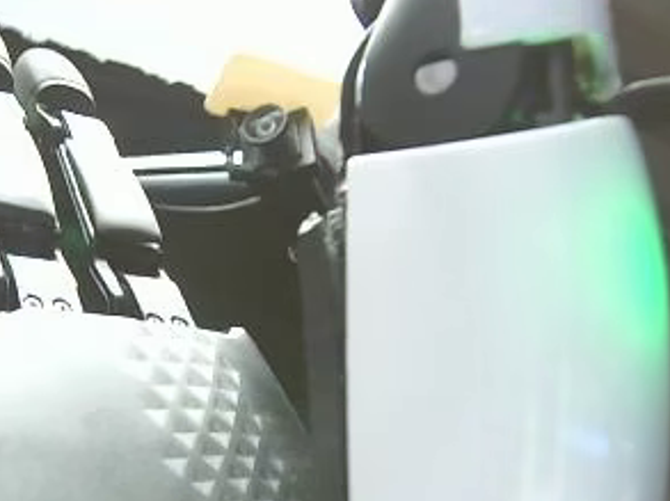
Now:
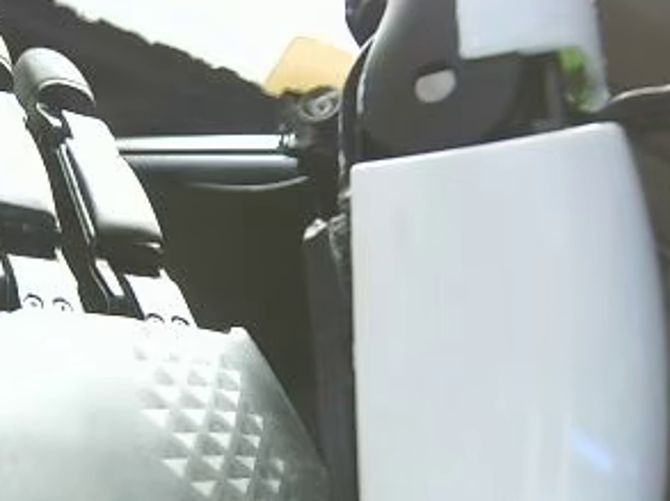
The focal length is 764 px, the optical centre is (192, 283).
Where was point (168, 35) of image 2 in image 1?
[120, 53]
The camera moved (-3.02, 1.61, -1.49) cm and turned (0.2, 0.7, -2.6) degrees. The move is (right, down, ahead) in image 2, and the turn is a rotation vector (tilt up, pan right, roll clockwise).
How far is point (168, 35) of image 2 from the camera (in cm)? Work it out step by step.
Match in image 1: (120, 53)
Lens distortion: small
With the camera's turn undone = (120, 53) rotated by (-0.2, -0.7, 2.6) degrees = (121, 52)
Parallax in x = 121 - 168 = -47 px
Pixels from centre = 121 - 192 = -71 px
Depth = (focal length * move right - pixels from centre * move ahead) / parallax = (764 * (-3.02) - (-71) * (-1.49)) / (-47) = (-2307.28 - 105.79) / (-47) = -2413.07 / (-47) = 51.3 cm
